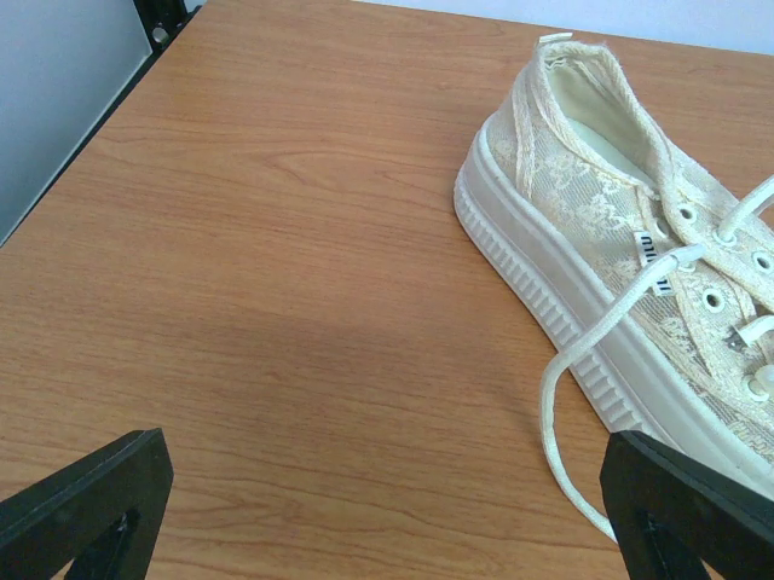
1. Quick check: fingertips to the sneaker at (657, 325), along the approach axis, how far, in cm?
Something like 7.3 cm.
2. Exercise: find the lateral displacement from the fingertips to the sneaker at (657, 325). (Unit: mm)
That's 95 mm right.
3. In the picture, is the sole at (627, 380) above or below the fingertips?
The sole at (627, 380) appears above the fingertips in the picture.
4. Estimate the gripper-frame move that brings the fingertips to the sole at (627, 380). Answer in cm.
Go 9.0 cm right, 3.2 cm down and 7.4 cm forward.
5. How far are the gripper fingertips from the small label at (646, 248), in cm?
The gap is 13.2 cm.
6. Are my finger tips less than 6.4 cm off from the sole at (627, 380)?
No.
